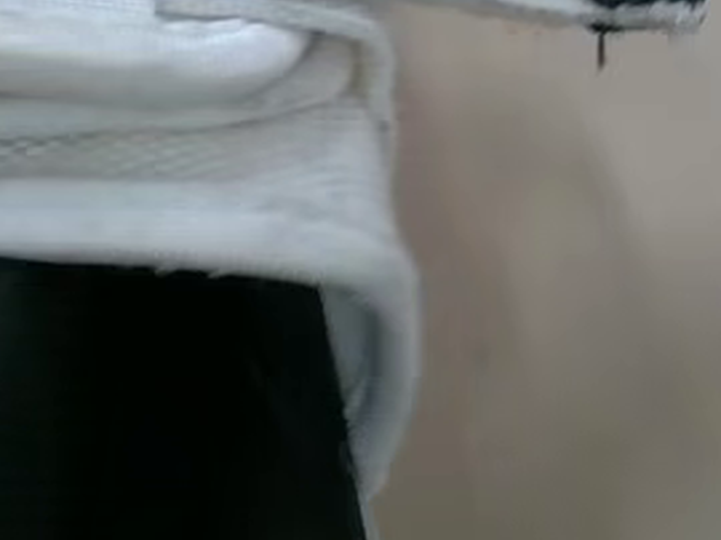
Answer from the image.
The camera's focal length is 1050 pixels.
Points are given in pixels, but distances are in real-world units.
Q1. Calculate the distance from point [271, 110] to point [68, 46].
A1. Roughly 2.0 cm.

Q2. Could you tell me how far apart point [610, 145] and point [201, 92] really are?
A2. Roughly 10.6 cm in a straight line.

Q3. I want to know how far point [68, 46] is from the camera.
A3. 7.4 cm or so.

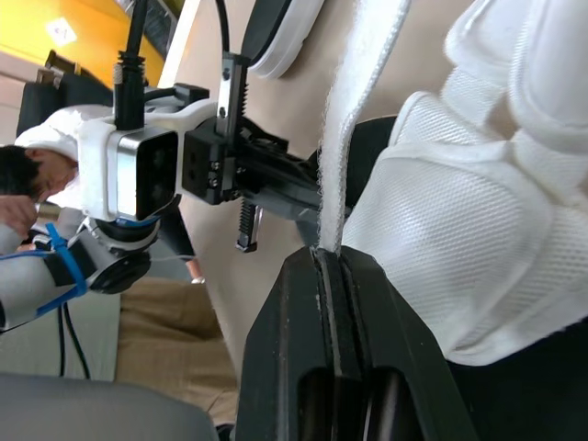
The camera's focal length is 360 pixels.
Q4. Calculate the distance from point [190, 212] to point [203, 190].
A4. Roughly 24.8 cm.

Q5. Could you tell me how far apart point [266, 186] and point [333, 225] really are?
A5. Roughly 11.1 cm in a straight line.

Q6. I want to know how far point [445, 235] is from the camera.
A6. 11.6 cm or so.

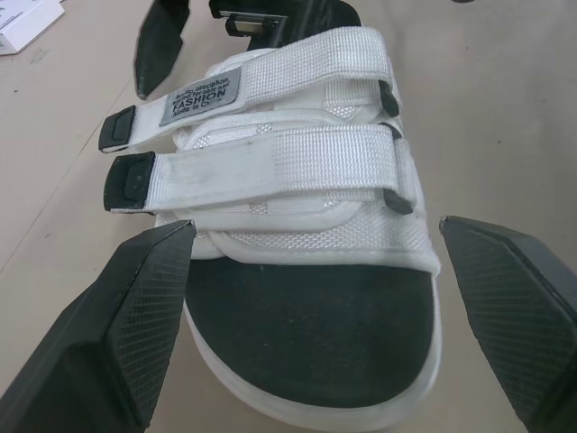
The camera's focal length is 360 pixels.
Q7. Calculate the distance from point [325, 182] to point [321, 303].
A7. Roughly 3.6 cm.

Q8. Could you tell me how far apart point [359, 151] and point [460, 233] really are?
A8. Roughly 3.7 cm in a straight line.

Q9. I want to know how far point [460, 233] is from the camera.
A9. 9.1 cm or so.

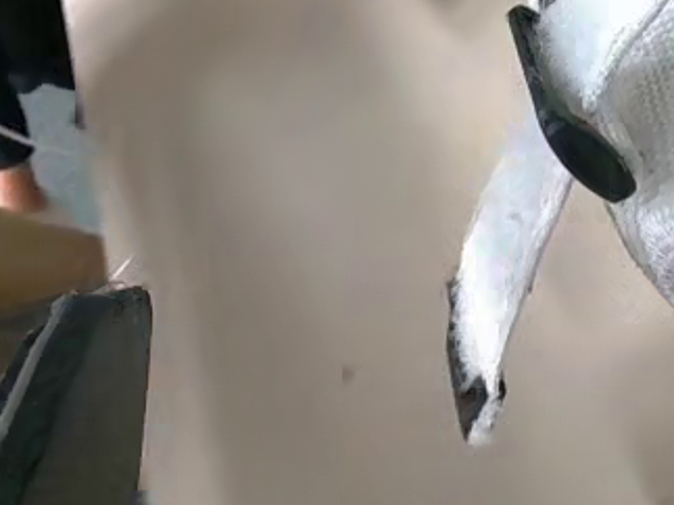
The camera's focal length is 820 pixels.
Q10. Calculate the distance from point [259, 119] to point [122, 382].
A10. Roughly 17.1 cm.

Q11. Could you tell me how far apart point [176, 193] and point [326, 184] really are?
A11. Roughly 6.7 cm in a straight line.

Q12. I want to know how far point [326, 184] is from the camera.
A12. 22.1 cm or so.

